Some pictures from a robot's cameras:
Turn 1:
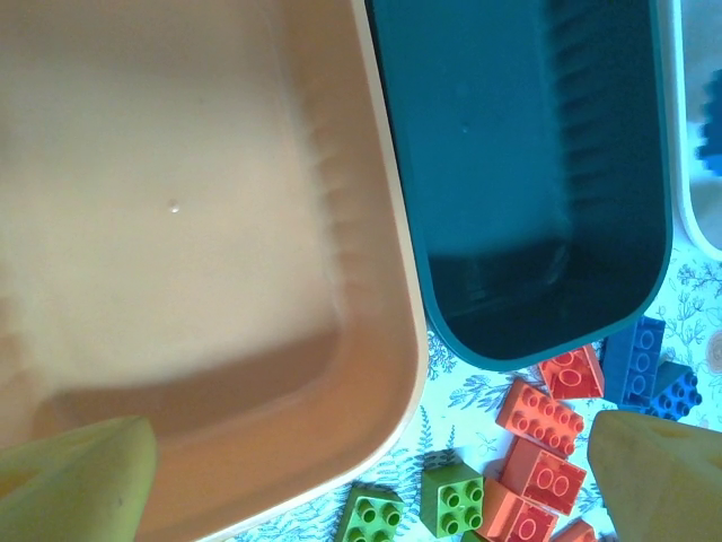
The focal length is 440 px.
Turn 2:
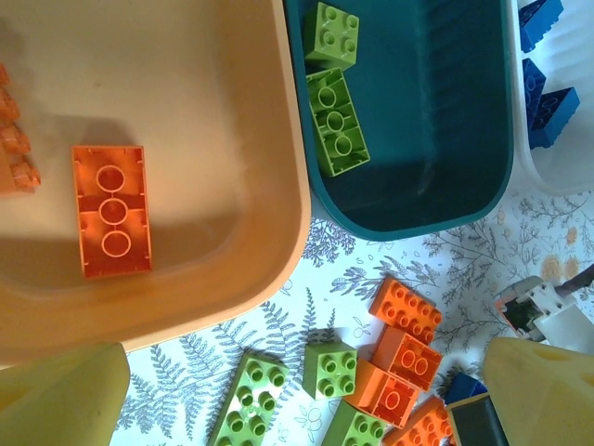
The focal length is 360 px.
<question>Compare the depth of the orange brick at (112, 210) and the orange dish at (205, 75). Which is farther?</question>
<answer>the orange dish</answer>
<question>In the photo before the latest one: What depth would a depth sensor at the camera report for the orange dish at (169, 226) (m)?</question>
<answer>0.20 meters</answer>
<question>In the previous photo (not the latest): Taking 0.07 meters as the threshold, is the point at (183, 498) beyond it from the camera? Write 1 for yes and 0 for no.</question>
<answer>1</answer>
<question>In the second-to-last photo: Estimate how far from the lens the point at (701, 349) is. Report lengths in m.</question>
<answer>0.37 meters</answer>
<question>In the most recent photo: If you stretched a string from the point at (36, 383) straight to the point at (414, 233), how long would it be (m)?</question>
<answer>0.18 meters</answer>
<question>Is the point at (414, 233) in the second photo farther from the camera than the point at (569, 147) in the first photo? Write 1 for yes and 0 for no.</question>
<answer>0</answer>
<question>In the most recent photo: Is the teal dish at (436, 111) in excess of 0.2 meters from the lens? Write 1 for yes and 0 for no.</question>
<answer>1</answer>
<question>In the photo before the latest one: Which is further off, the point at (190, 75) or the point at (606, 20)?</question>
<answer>the point at (606, 20)</answer>
